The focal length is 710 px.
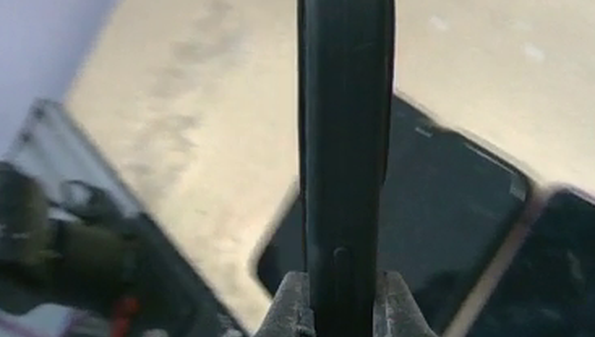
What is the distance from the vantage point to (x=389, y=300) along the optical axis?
0.389 feet

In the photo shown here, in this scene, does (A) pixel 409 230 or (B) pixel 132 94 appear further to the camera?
(B) pixel 132 94

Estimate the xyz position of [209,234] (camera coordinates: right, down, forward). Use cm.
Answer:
(-6.2, 4.8, 51.1)

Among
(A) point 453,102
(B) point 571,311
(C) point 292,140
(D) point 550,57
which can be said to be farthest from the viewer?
(C) point 292,140

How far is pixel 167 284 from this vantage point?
1.691 ft

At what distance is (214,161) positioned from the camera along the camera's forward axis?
1.750ft

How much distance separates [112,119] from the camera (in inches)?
26.25

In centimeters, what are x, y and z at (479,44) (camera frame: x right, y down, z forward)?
(10.2, -6.9, 39.2)

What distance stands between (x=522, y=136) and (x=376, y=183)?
265mm

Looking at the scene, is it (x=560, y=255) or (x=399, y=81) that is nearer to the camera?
(x=560, y=255)

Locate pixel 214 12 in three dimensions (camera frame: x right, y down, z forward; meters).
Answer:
(-0.067, -0.129, 0.599)

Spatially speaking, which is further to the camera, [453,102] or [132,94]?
[132,94]

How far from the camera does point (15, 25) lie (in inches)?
28.03

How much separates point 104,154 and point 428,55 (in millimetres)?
351

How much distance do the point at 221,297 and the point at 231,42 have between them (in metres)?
0.205

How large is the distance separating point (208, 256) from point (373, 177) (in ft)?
1.334

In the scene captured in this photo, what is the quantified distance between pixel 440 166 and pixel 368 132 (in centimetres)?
27.3

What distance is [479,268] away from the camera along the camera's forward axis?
33.7cm

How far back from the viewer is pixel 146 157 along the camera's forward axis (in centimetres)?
60.2

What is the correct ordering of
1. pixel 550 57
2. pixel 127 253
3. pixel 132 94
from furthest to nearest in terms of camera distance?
pixel 132 94 > pixel 127 253 > pixel 550 57

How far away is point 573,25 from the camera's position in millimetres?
354

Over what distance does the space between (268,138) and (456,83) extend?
0.499 ft

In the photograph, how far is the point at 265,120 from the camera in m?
0.508
